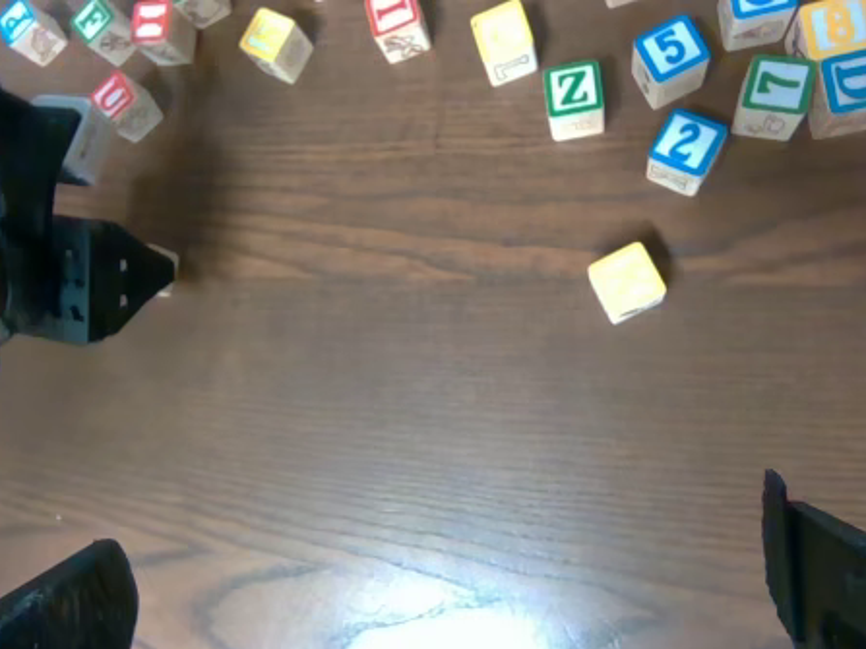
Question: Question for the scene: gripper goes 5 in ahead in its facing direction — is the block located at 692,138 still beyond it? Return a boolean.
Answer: True

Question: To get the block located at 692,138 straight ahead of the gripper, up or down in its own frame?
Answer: To aim directly at the block located at 692,138, the end effector must shift, in its own frame, up.

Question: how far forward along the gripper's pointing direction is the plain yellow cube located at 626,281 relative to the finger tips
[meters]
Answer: Something like 0.237 m.

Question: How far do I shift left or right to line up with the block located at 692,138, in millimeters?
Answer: Maybe 134 mm to the right.

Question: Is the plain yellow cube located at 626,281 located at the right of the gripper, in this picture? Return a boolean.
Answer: True

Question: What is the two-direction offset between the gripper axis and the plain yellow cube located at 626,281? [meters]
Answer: Shift 0.100 m to the right and 0.034 m down.

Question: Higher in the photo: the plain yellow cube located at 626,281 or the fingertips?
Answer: In the photo, the plain yellow cube located at 626,281 appears higher than the fingertips.

